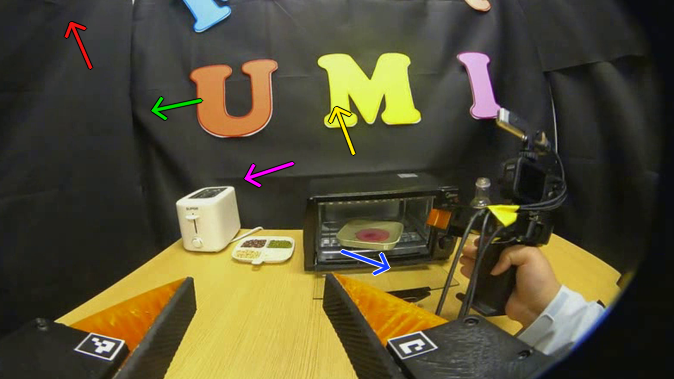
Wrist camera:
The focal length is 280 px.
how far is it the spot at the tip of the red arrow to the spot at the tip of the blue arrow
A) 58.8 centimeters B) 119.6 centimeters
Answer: B
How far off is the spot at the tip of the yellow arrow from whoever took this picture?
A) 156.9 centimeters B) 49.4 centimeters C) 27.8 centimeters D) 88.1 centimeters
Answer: D
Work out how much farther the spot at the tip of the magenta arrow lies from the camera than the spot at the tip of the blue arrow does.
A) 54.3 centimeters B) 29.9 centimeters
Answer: B
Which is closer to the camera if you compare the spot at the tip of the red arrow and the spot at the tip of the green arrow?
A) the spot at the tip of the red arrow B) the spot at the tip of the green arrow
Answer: A
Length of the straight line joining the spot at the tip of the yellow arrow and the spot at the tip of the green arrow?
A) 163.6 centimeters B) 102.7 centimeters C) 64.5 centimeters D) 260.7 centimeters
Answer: C
